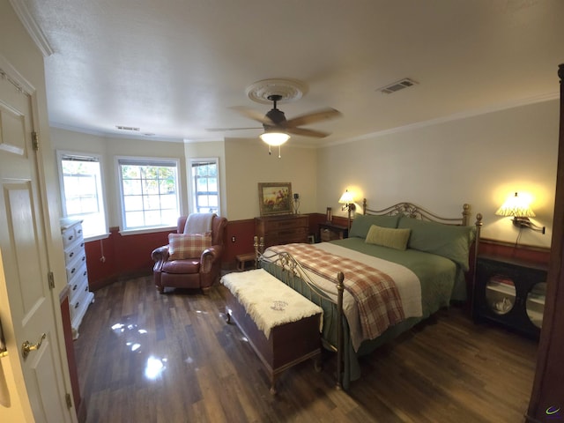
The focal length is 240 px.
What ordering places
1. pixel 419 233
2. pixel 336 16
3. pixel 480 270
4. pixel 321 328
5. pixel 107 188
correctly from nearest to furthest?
pixel 336 16 → pixel 321 328 → pixel 480 270 → pixel 419 233 → pixel 107 188

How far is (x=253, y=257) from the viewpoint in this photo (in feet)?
15.2

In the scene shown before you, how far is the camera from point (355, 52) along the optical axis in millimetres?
1613

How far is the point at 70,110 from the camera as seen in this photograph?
109 inches

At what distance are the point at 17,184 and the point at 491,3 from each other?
245 cm

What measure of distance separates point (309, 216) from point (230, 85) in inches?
155

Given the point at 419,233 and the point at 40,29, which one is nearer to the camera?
the point at 40,29

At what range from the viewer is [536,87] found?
229 cm

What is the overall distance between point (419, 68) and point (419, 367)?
2.56 meters

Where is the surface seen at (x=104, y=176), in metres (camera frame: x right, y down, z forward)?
(-2.96, -0.58, 4.03)

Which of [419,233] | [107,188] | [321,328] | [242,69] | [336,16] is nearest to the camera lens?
[336,16]

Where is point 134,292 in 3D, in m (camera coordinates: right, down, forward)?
(-2.32, 1.27, 3.79)

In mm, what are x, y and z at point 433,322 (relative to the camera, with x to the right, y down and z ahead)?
(1817, 1341, 2902)

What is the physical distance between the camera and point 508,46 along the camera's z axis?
5.15 ft

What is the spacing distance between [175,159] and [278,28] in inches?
152

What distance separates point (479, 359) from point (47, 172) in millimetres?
3831

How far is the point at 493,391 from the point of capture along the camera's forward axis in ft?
6.39

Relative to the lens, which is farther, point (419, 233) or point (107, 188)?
point (107, 188)

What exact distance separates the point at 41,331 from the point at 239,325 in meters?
1.65

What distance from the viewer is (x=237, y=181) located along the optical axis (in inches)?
186

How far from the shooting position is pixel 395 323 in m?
2.18

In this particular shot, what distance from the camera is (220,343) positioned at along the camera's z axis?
2.59 m

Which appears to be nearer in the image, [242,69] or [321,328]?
[242,69]
